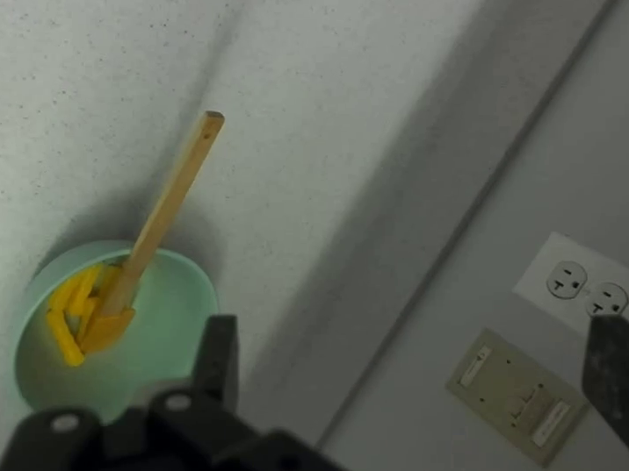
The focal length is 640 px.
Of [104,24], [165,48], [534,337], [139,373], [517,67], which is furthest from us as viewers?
[517,67]

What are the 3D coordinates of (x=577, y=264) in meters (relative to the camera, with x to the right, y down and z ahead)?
(0.246, 0.028, 0.617)

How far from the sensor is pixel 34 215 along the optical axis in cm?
49.1

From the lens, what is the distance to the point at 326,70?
0.59 m

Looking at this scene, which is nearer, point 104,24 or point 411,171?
point 104,24

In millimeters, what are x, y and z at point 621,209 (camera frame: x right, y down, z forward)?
(283, -24, 610)

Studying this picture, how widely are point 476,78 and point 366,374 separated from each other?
0.34 meters

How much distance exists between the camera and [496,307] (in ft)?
2.13

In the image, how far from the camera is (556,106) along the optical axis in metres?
0.68

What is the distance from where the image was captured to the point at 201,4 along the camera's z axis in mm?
496

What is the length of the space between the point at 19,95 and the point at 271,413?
0.46 metres

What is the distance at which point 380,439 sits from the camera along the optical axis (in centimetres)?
67.7

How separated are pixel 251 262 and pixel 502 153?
11.20 inches

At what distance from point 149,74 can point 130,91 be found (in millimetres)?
20

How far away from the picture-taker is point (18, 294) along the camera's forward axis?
513 millimetres

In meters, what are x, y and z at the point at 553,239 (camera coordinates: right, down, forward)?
(0.231, 0.004, 0.637)

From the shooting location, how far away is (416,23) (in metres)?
0.63

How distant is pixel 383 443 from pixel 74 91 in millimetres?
458

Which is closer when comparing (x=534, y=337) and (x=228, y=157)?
(x=228, y=157)

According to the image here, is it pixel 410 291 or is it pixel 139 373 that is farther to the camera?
pixel 410 291

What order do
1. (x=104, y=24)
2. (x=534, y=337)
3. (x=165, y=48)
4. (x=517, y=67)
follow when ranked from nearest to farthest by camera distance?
(x=104, y=24) → (x=165, y=48) → (x=534, y=337) → (x=517, y=67)

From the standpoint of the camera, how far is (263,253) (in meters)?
0.65

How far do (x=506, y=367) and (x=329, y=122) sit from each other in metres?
0.29
